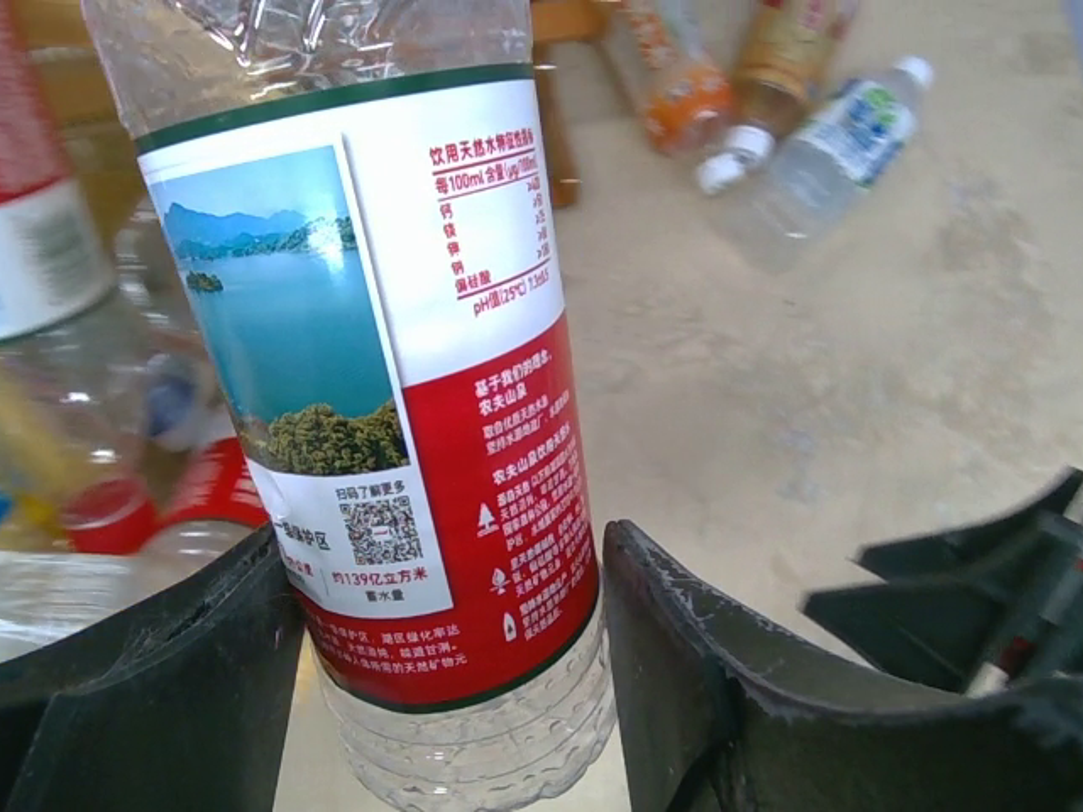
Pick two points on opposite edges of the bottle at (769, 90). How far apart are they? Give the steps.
True size ≈ 6.0 cm
Edge pixels: (734, 75), (810, 109)
Size in the image = √((810 − 734)² + (109 − 75)²) = 83 px
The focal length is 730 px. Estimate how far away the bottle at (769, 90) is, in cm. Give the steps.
Depth = focal length × true size ÷ size in the image = 730 × 6.0 ÷ 83 = 52.8 cm
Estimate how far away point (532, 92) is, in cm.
10.0
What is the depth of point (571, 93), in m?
0.559
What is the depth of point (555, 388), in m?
0.110
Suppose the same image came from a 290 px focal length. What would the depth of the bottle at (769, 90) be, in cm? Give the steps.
Depth = focal length × true size ÷ size in the image = 290 × 6.0 ÷ 83 = 21.0 cm
